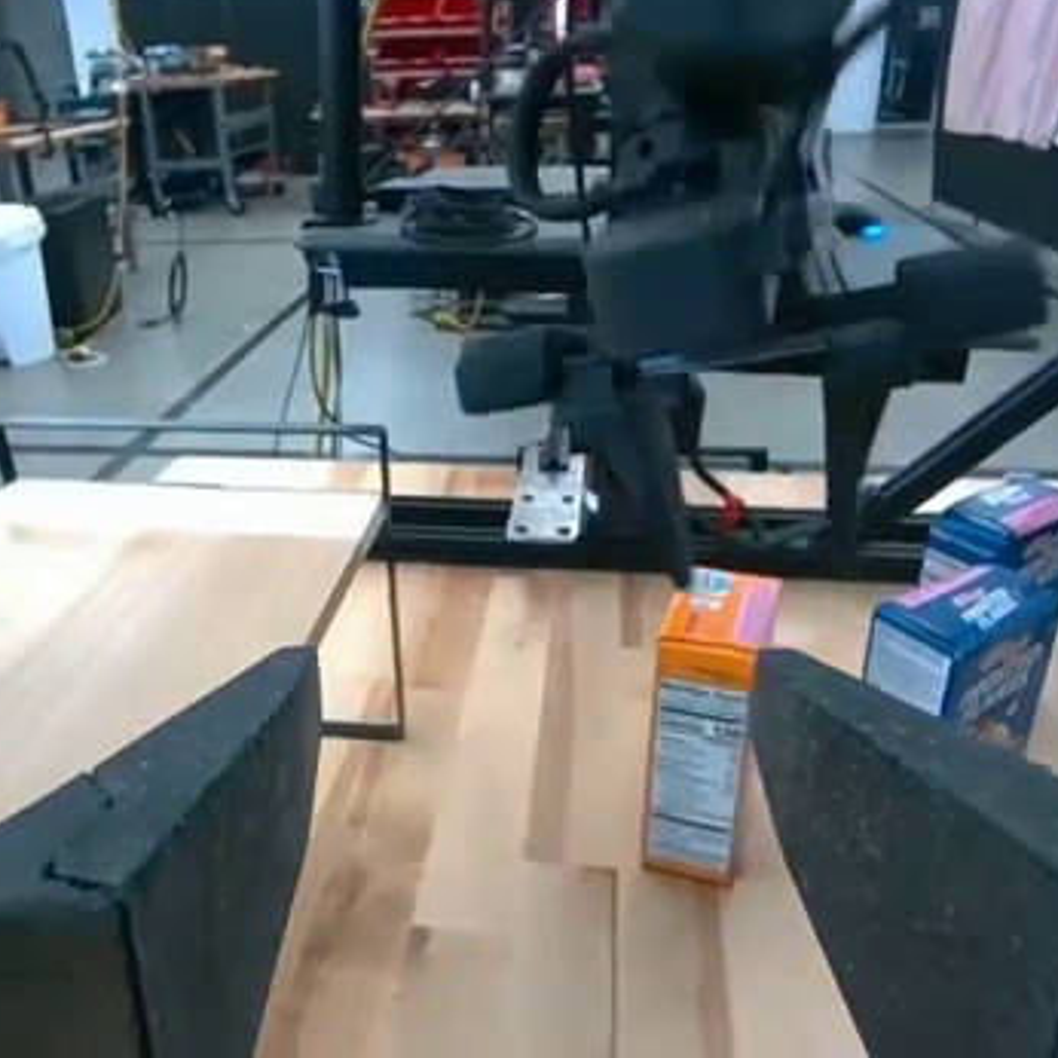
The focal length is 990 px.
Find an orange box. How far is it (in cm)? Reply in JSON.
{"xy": [717, 631], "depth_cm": 40.5}
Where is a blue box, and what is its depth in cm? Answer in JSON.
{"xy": [967, 631], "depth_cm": 39.8}
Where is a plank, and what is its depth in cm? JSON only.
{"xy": [84, 603], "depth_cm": 39.3}
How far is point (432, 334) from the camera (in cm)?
409.2
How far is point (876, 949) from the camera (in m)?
0.081
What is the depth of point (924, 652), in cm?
40.3
